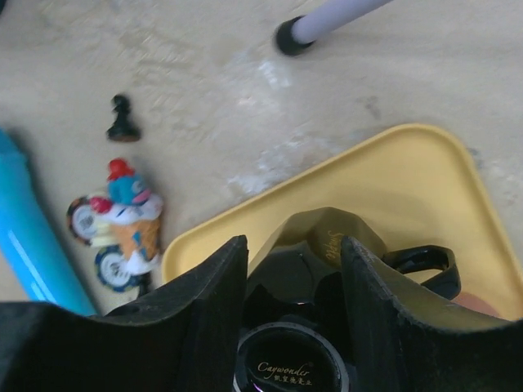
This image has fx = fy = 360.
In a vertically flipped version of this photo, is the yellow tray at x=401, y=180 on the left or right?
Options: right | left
right
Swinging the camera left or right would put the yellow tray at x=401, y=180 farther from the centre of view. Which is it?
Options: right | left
left
